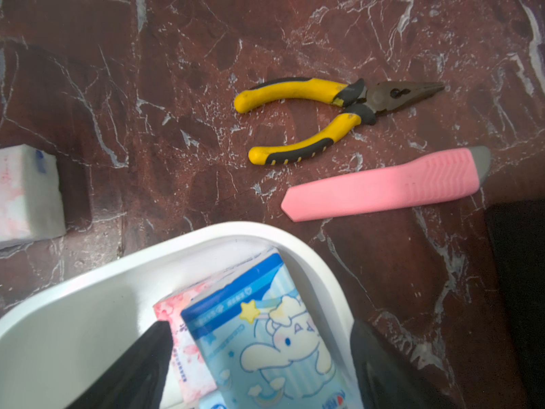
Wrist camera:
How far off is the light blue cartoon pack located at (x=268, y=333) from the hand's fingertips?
Approx. 0.9 cm.
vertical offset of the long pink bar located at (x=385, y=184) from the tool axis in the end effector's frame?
Up by 2.5 cm.
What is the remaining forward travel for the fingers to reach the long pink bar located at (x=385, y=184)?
Approx. 8.9 cm.
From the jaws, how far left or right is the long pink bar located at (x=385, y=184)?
Right by 8.8 cm.
